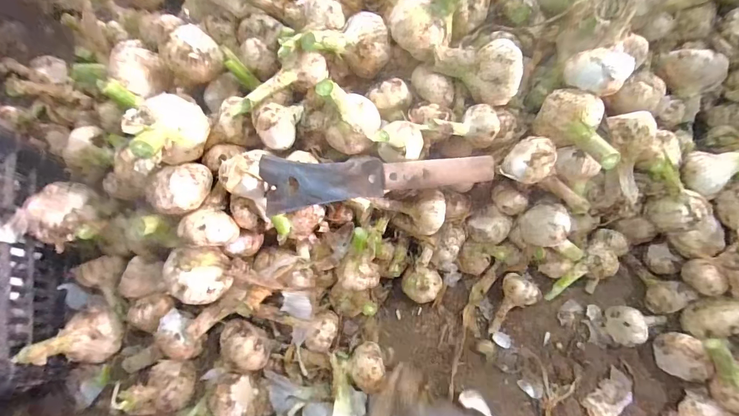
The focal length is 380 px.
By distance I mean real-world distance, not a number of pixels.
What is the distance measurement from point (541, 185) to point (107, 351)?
0.55 meters

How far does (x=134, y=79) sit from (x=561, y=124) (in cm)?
47.5

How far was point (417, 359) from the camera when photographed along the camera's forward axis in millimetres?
472

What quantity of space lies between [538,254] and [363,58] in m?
0.30

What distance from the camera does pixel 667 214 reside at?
432 mm

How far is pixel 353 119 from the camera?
0.38 meters

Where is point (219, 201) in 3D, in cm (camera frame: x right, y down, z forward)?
(-16.3, -0.7, 41.2)

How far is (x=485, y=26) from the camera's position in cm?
46.2

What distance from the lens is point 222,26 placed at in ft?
1.50

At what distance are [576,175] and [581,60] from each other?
0.12m

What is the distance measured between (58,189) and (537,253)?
1.889 ft

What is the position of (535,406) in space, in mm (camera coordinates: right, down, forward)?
(193, 230, 442)

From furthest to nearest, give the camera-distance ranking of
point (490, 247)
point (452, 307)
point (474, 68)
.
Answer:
point (452, 307) > point (490, 247) > point (474, 68)

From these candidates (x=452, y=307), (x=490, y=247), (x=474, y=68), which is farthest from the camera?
(x=452, y=307)

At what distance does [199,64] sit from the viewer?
0.42m

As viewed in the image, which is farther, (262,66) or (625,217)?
(625,217)

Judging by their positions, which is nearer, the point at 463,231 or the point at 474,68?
the point at 474,68

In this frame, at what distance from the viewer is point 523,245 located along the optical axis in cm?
46.3

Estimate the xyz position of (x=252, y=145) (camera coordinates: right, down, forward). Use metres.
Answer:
(-0.132, -0.070, 0.428)

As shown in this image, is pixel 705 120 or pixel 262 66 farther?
pixel 705 120

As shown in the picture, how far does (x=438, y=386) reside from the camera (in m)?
0.46

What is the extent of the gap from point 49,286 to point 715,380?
79.4cm

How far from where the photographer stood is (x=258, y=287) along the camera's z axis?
0.42 metres
